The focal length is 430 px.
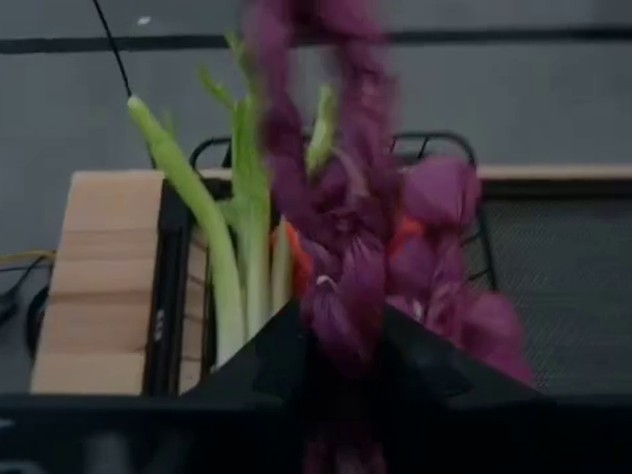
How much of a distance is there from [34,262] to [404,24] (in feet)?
5.096

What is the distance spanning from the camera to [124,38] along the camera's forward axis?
63.62 inches

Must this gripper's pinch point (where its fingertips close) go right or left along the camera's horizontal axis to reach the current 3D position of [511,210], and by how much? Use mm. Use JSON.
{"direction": "right", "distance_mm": 199}

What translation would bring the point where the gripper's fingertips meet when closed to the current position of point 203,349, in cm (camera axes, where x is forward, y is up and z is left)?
(28.1, -8.4, 11.1)

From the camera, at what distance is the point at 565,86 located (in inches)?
60.60

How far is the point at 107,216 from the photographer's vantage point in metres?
0.445

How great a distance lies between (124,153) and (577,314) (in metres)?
1.413

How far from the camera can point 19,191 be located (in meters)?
1.389

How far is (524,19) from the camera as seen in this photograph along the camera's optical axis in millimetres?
1649

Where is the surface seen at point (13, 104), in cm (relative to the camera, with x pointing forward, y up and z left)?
(151.3, 48.6, 110.9)

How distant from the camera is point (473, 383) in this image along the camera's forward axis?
0.207 ft

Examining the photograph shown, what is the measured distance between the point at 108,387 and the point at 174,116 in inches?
50.23

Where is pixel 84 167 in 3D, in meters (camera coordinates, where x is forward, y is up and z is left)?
(1.417, 0.235, 0.787)

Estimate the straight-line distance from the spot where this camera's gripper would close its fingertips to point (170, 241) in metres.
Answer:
0.346

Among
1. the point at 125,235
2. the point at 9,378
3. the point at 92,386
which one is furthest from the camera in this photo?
the point at 9,378

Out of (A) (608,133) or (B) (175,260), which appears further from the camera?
(A) (608,133)

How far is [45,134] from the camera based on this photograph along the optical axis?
4.804 ft

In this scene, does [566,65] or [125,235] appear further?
[566,65]

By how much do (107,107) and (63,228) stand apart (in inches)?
49.29

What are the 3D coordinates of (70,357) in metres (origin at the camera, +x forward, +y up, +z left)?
(0.395, -0.115, 0.235)

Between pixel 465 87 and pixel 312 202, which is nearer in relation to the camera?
pixel 312 202

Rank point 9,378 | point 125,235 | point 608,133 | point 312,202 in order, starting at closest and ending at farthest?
point 312,202 → point 125,235 → point 9,378 → point 608,133

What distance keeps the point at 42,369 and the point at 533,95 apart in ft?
5.407

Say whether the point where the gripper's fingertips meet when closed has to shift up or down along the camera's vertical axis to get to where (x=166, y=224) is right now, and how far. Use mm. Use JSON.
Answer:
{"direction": "up", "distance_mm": 33}

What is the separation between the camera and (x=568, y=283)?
0.427 meters

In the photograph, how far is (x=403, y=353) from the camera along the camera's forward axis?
0.073 meters

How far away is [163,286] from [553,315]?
1.240 feet
